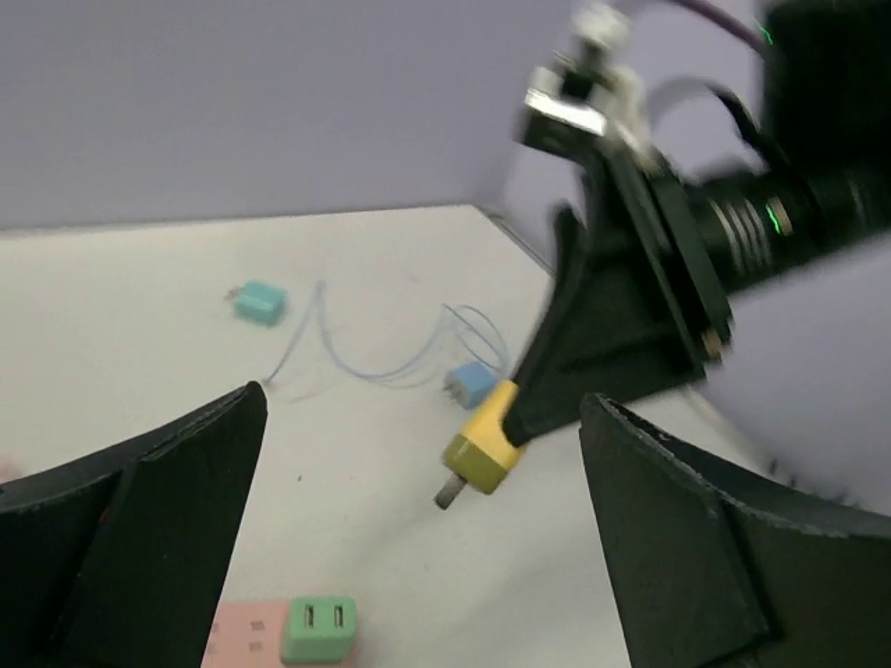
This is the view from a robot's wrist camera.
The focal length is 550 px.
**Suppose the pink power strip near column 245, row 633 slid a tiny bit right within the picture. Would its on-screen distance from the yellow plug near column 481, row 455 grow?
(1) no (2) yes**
1

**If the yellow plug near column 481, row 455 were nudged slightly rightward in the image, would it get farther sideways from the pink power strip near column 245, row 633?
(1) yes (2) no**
1

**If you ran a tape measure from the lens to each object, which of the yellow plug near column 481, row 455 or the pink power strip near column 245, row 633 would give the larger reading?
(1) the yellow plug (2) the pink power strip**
2

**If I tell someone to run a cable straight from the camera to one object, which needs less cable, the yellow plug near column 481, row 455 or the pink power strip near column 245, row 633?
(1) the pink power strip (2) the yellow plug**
2

